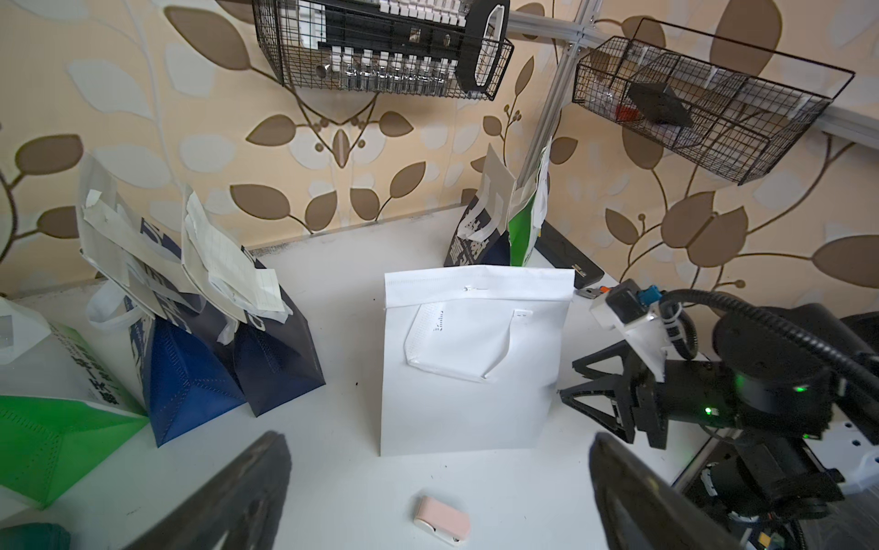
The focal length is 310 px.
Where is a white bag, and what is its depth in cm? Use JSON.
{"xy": [474, 321], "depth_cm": 36.8}
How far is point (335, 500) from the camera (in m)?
0.374
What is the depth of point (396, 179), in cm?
75.3
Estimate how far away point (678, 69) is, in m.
0.599
